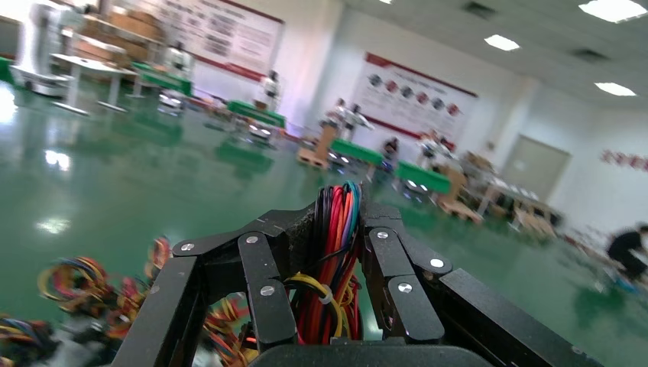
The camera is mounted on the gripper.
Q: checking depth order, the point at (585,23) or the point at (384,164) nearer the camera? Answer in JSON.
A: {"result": "point at (585,23)"}
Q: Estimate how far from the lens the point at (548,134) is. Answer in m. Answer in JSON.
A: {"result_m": 8.69}
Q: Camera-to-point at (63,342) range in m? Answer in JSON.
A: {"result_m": 0.42}
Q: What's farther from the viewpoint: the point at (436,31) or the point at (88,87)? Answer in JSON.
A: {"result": "point at (436,31)"}
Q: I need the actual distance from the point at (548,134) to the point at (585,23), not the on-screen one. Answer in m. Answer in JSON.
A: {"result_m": 3.54}
